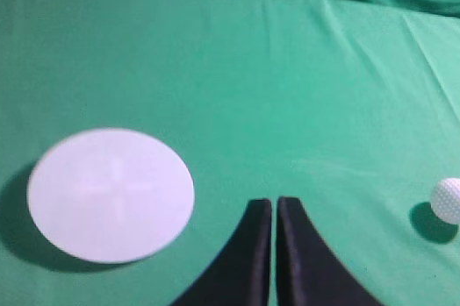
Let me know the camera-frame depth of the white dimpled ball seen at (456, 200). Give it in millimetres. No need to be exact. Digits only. 368
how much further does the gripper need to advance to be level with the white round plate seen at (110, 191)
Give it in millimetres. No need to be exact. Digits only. 188
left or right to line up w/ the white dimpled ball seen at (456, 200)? right
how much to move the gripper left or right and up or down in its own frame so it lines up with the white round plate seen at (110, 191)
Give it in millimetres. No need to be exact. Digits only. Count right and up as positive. (-126, -99)
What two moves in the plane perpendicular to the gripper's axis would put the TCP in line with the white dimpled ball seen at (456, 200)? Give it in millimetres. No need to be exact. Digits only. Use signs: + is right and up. (154, -125)
